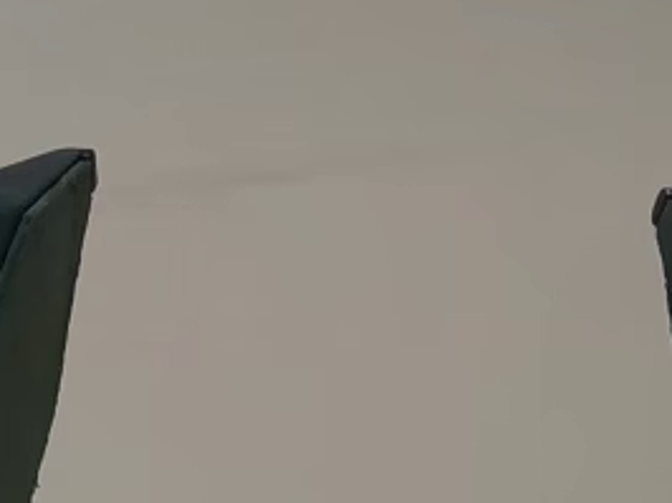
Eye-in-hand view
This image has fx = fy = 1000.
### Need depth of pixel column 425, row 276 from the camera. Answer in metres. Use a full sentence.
From the viewpoint of this photo, pixel column 425, row 276 is 0.390 metres away.

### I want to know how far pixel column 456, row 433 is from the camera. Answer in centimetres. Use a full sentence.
From the viewpoint of this photo, pixel column 456, row 433 is 32.2 centimetres away.

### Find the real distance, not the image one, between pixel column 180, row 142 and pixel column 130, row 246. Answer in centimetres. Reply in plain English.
Straight-line distance, pixel column 180, row 142 to pixel column 130, row 246: 8.9 centimetres.

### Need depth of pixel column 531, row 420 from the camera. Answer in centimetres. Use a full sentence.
The camera is separated from pixel column 531, row 420 by 32.3 centimetres.

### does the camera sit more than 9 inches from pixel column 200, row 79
Yes

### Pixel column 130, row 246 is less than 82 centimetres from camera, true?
Yes

